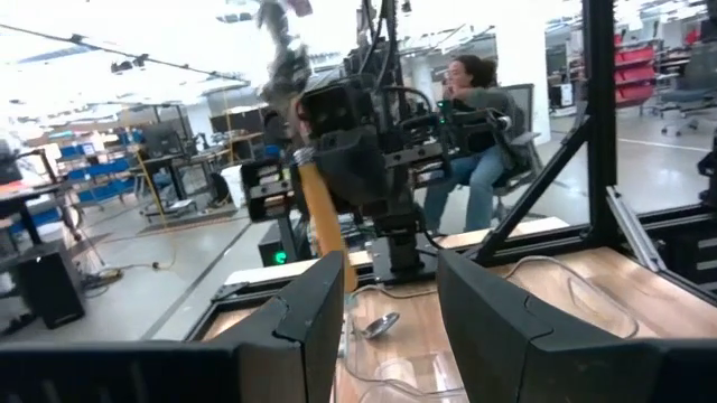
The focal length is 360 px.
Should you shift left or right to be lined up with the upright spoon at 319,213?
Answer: Left
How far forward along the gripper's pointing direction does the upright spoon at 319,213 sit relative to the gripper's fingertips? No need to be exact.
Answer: 16 centimetres
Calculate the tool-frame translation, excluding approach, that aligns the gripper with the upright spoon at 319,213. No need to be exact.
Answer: 4 centimetres left, 4 centimetres down
